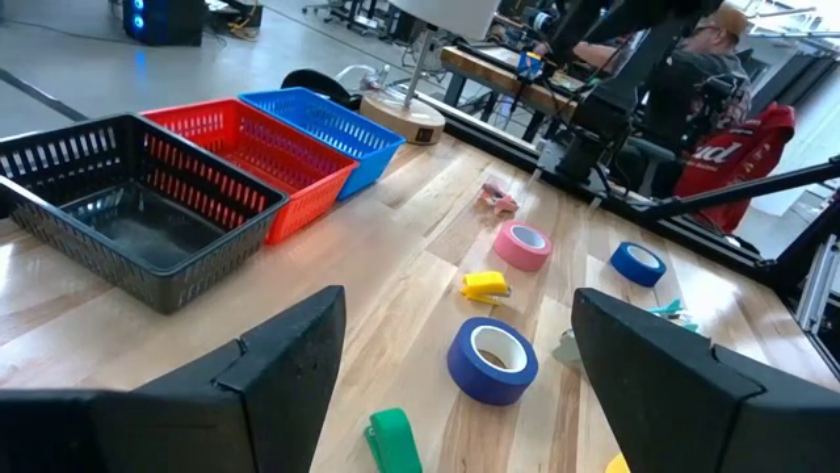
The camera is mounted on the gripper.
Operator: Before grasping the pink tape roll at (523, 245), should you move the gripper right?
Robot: yes
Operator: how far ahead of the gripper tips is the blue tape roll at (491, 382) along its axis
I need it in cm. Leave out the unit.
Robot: 13.9
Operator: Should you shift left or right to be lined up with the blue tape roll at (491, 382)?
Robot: right
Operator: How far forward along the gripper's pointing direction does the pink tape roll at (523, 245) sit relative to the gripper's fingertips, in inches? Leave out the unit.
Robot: 13.1
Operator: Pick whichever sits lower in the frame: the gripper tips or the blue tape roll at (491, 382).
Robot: the blue tape roll at (491, 382)
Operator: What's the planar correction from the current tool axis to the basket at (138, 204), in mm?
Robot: left 239, down 33
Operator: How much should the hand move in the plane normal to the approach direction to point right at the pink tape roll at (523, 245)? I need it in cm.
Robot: right 9.6, down 10.5
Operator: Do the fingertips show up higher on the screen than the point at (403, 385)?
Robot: yes
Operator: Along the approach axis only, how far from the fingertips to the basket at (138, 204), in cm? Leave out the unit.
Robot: 23.0
